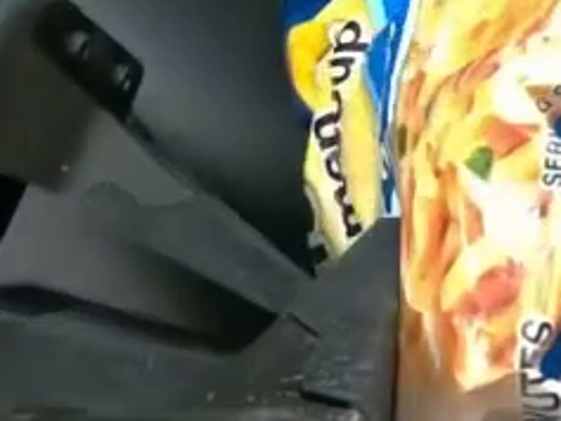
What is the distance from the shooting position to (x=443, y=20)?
0.100 m

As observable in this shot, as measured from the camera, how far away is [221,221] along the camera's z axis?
138mm

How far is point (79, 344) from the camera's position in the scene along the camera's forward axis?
13.6 centimetres

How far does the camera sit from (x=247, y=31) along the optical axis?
0.212 meters

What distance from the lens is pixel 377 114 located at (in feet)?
0.380

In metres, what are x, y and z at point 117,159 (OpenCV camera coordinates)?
(-0.027, -0.009, 0.137)

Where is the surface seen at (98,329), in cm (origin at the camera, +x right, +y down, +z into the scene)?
(-2.9, 1.9, 13.8)

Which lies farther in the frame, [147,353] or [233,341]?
[233,341]

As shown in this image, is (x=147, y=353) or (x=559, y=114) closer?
(x=559, y=114)

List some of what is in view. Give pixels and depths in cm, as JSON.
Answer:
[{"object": "blue soy sauce packet", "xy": [559, 157], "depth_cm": 7.9}]

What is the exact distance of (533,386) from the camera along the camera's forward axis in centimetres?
7.4

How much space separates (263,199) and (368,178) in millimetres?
77

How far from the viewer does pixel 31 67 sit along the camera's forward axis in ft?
0.424

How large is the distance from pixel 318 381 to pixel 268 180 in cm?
12.9

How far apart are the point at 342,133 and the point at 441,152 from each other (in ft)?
0.123

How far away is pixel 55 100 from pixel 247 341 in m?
0.073

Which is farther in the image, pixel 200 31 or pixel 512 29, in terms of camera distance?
pixel 200 31

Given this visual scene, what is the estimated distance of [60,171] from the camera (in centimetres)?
13.6
